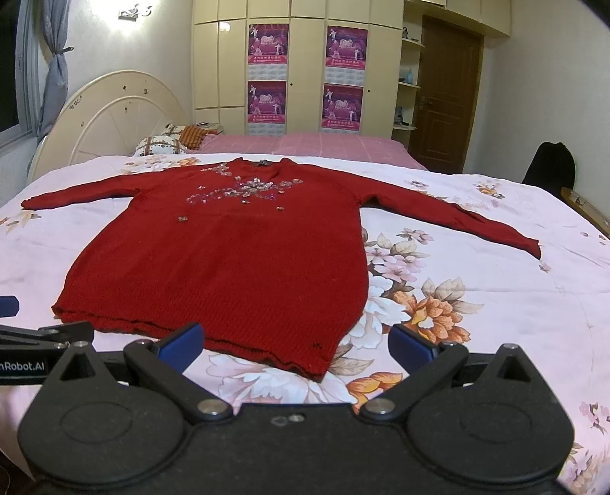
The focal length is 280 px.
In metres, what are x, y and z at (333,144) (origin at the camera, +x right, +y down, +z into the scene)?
(0.234, -0.802, 1.806)

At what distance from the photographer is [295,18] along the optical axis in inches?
76.72

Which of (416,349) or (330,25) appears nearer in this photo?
(416,349)

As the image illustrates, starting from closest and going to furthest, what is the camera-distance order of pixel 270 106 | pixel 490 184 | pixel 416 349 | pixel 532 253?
1. pixel 416 349
2. pixel 532 253
3. pixel 490 184
4. pixel 270 106

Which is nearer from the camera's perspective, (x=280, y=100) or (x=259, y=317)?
(x=259, y=317)

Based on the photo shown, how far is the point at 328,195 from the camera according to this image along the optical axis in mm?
493

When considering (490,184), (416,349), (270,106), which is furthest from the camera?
(270,106)

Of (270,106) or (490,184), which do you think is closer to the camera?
(490,184)

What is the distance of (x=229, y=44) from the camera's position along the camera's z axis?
212.6 cm

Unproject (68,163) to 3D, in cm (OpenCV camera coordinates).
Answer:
(-121.6, -52.2, 106.2)

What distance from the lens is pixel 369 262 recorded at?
342 mm

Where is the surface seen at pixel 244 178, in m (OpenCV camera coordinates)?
(-0.114, -0.176, 0.572)

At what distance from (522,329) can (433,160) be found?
11.657 feet

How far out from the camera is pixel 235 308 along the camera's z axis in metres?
0.26

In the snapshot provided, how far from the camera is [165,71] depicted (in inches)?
72.86

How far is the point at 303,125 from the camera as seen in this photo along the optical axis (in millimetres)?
2659

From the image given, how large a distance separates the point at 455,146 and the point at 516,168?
1.01m

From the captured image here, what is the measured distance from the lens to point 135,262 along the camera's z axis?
321mm

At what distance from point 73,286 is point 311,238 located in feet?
1.05

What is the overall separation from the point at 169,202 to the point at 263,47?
8.526ft

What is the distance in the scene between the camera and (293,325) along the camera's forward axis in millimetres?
247

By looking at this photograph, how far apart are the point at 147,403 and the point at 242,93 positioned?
9.898ft

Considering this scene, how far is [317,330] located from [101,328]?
0.709ft
